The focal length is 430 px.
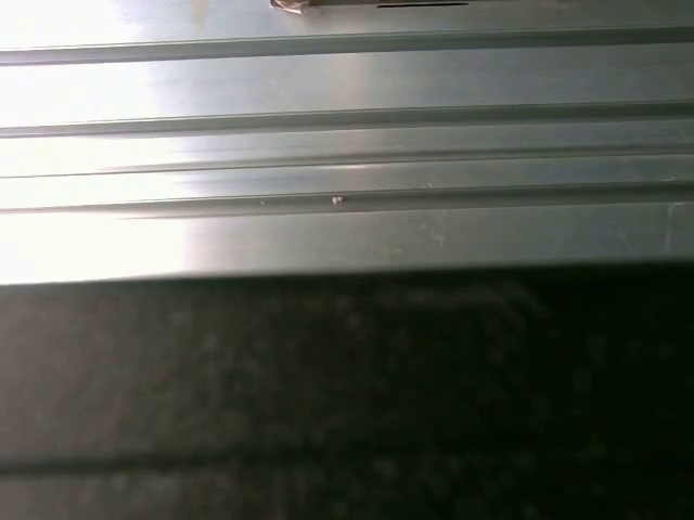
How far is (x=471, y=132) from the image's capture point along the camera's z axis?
20.7 cm

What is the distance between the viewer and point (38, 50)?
0.21m

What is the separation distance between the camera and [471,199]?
20.4 cm

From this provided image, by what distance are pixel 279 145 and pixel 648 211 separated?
0.590 feet

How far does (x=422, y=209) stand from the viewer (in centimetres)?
20.4

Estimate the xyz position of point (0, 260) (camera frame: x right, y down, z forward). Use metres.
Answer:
(-0.164, -0.002, 0.201)

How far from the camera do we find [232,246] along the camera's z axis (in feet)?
0.66

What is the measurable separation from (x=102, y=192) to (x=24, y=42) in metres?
0.09

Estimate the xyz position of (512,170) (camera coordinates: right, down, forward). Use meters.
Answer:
(0.079, -0.045, 0.205)

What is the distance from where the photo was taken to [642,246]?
0.20 meters

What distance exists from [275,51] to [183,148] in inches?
2.61

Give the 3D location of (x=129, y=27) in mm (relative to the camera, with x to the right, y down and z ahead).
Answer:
(-109, -119, 213)

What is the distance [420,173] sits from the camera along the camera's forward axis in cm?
20.5

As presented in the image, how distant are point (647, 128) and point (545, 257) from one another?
8.2 centimetres

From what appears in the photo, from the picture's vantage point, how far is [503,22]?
0.21 m

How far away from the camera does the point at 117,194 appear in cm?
20.4

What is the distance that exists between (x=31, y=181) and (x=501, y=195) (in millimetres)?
226

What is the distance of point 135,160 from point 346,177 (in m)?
0.10
